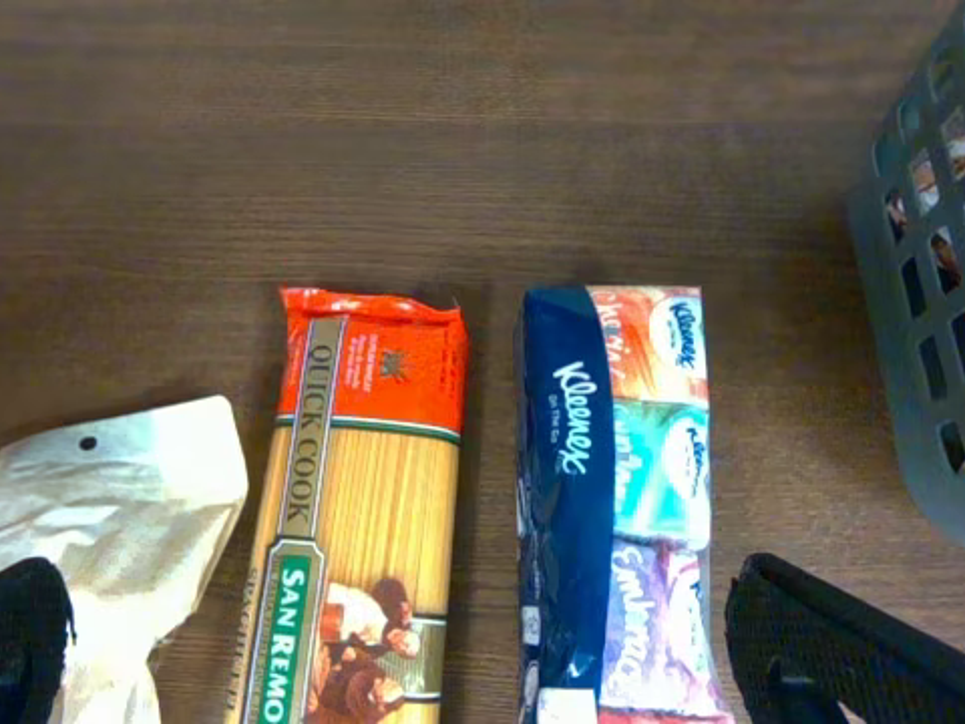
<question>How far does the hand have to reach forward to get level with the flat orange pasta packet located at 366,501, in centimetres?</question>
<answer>14.9 cm ahead.</answer>
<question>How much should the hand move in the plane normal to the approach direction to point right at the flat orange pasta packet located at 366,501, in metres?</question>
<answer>Shift 0.020 m to the left and 0.099 m down.</answer>
